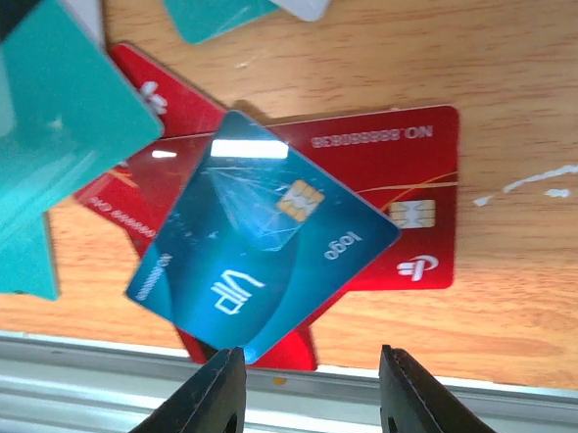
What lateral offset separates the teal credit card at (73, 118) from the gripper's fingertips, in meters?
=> Left 0.061 meters.
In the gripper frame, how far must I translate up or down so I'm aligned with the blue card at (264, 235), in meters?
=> Up 0.023 meters.
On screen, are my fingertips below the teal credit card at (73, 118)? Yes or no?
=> Yes.
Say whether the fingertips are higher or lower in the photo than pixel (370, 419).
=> Higher.
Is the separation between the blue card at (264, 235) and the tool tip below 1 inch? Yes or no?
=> No.
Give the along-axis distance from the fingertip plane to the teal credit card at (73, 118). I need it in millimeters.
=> 28 millimeters.
